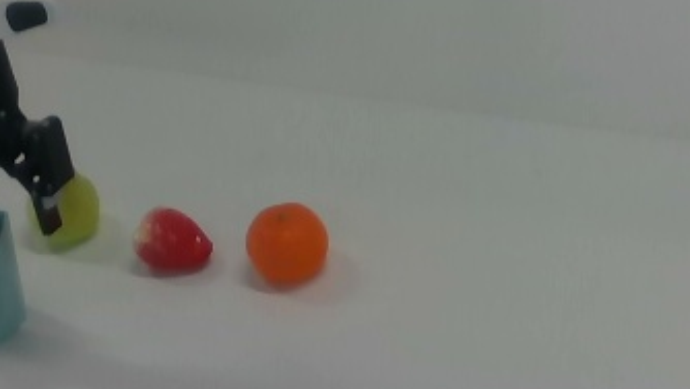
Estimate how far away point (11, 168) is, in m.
1.04
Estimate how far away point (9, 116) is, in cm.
102.8
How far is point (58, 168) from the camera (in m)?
1.05
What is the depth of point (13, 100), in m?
1.03
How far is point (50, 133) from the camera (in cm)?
102.8
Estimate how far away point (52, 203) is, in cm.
106.6
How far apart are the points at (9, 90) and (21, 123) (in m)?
0.03
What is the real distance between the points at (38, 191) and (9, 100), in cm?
8.0
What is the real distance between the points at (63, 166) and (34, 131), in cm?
4.7
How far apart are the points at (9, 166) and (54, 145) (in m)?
0.04
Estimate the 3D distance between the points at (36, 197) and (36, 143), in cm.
5.4
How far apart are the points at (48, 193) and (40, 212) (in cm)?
2.0
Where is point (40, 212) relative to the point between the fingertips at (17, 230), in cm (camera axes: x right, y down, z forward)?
2.8, -1.8, -3.6
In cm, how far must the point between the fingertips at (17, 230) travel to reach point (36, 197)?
6.0
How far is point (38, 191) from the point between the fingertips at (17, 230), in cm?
6.7
